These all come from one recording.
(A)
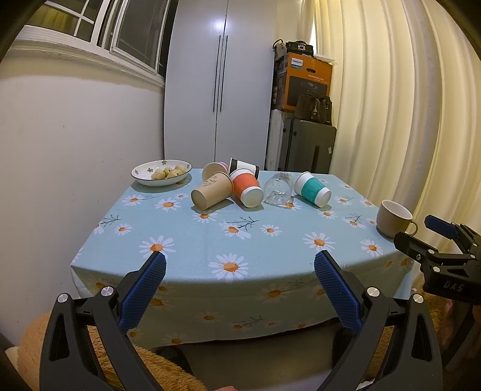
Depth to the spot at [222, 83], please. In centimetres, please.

144.8 centimeters

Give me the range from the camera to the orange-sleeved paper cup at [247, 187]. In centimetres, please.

43.3 centimeters

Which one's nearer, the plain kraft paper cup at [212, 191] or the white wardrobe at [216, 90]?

the plain kraft paper cup

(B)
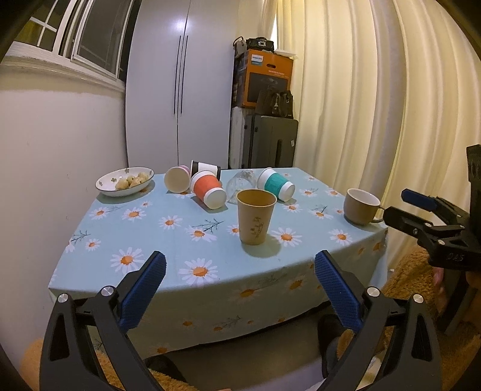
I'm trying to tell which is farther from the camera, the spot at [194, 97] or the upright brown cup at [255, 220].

the spot at [194, 97]

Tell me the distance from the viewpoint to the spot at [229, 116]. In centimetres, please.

166.4 centimeters

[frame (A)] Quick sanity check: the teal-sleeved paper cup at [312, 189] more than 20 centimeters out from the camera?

yes

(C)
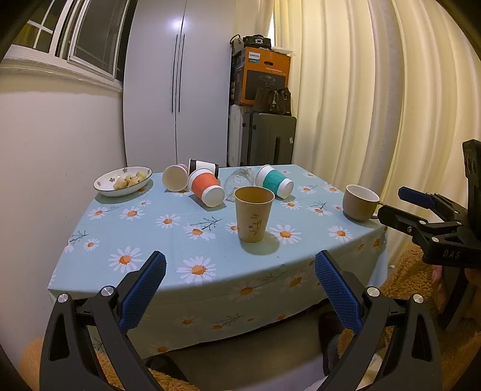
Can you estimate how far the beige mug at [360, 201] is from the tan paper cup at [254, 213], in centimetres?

27.8 centimeters

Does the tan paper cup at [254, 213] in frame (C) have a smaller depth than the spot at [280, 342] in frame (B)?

yes

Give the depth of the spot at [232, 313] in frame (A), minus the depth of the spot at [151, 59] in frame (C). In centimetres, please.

-85.6 centimeters

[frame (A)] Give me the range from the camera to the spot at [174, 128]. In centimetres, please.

158.1 centimeters

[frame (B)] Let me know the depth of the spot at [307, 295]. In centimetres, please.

37.7 centimeters

